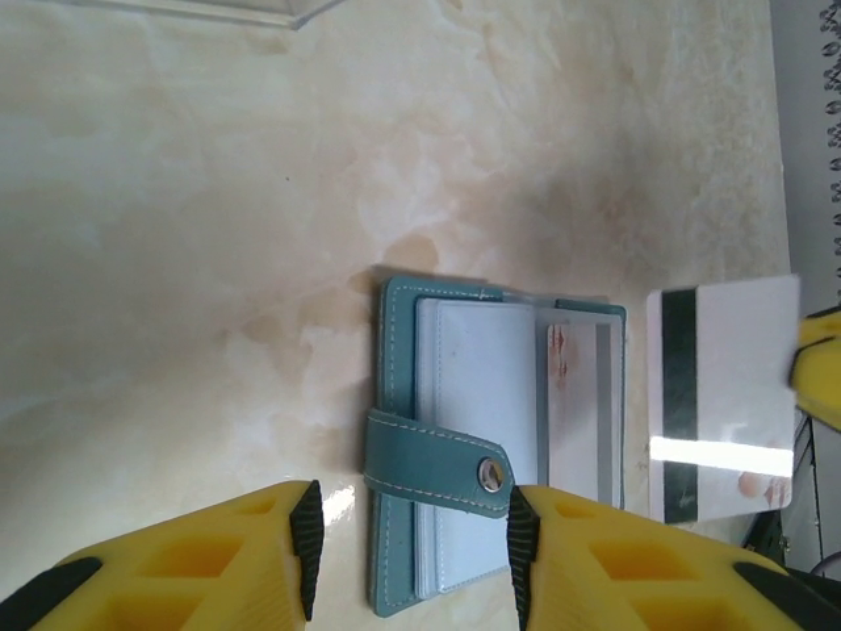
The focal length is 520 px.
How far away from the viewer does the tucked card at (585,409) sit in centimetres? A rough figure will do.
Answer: 23
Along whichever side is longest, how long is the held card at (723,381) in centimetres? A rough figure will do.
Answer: 8
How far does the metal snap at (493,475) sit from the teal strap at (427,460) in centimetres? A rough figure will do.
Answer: 2
